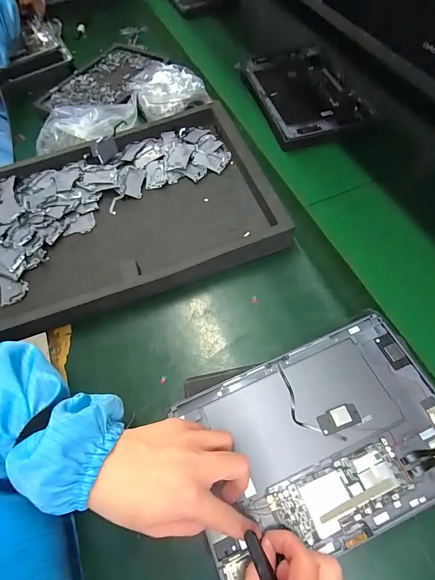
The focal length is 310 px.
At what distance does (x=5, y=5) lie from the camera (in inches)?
19.69

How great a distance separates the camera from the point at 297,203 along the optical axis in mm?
447

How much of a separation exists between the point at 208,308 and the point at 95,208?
23.2cm

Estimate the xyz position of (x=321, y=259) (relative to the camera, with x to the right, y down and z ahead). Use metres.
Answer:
(0.138, -0.040, 0.404)

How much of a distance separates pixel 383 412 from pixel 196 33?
919 mm

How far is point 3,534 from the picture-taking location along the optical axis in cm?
21.3

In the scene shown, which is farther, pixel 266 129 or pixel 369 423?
pixel 266 129

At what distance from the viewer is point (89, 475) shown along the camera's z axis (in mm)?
222

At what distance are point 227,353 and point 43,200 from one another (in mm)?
344

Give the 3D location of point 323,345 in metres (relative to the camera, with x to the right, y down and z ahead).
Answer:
(0.117, 0.061, 0.336)

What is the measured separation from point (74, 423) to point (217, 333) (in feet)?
0.60

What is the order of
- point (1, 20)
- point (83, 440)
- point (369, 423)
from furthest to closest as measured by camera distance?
1. point (1, 20)
2. point (369, 423)
3. point (83, 440)

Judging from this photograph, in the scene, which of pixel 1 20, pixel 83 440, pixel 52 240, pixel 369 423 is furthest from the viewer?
pixel 1 20

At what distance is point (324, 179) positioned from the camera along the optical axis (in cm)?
48.1

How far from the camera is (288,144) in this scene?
20.19 inches

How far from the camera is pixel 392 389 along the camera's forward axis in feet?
1.02

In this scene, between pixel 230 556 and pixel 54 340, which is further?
pixel 54 340

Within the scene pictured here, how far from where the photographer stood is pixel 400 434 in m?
0.29

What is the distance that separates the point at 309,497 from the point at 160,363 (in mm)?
197

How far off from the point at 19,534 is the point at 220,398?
18.9 cm

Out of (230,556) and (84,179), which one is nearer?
(230,556)

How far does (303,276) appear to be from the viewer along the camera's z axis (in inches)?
15.33

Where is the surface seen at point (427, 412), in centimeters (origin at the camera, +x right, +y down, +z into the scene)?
(20.6, 12.0, 29.9)
